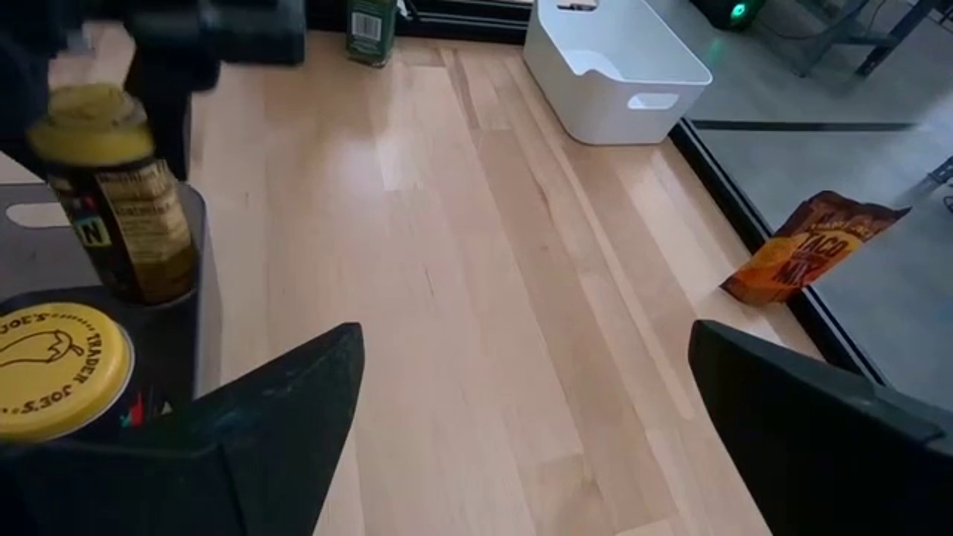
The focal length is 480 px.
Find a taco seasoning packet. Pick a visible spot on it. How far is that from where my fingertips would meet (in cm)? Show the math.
Where the fingertips would meet: at (521, 347), depth: about 10.9 cm
Taco seasoning packet: at (831, 224), depth: about 35.0 cm
Forward = object depth - fingertip depth = 35.0 - 10.9 = 24.1 cm
Right of the fingertips: about 25.1 cm
Down from the fingertips: about -4.9 cm
Straight-line distance = sqrt(forward^2 + right^2 + down^2) = sqrt(24.1^2 + 25.1^2 + (-4.9)^2) = 35.1 cm
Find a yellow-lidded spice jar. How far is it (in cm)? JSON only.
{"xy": [113, 183], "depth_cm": 19.8}
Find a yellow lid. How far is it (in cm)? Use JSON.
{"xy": [91, 133], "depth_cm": 18.3}
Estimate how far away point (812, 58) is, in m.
3.108
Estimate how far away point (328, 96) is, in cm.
46.6
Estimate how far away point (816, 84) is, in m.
2.951
